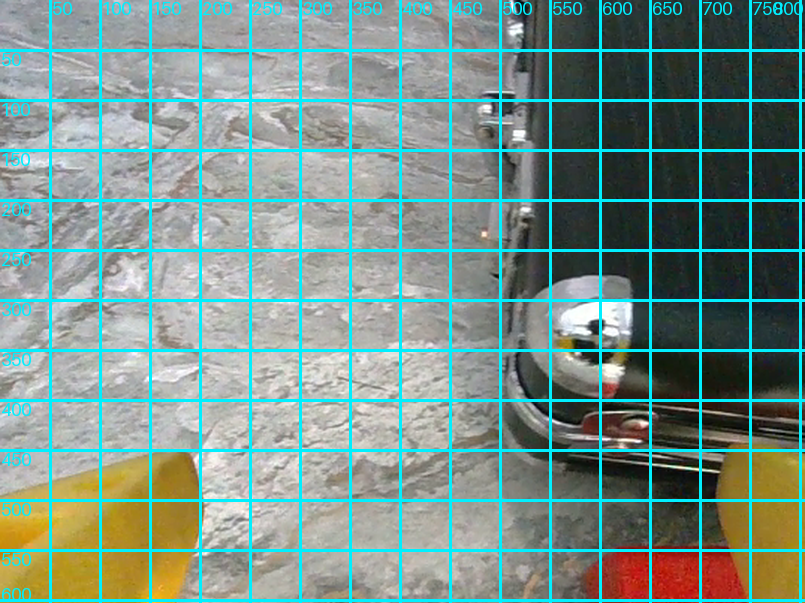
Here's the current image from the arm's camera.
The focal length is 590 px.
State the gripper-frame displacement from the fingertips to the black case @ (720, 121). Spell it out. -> six centimetres to the right; four centimetres up; six centimetres forward
